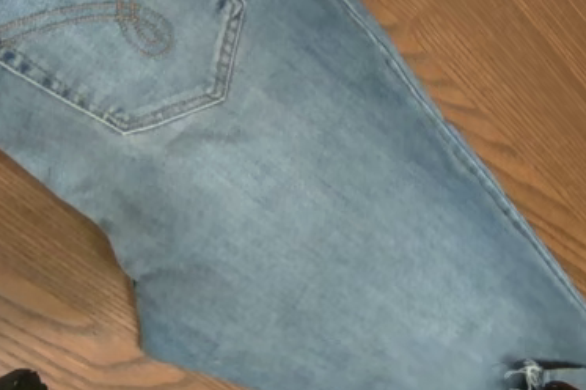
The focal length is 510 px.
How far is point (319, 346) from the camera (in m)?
0.362
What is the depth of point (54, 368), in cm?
29.8
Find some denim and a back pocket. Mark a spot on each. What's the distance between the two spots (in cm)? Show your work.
Denim: pixel (173, 66), depth ~ 31.1 cm
Back pocket: pixel (104, 13), depth ~ 29.3 cm
Gap across the image ~ 4.4 cm
Depth gap = 31.1 - 29.3 = 1.8 cm
Straight-line distance = sqrt(gap across the image**2 + depth gap**2) = sqrt(4.4**2 + 1.8**2) = 4.8 cm
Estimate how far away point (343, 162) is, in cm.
35.8
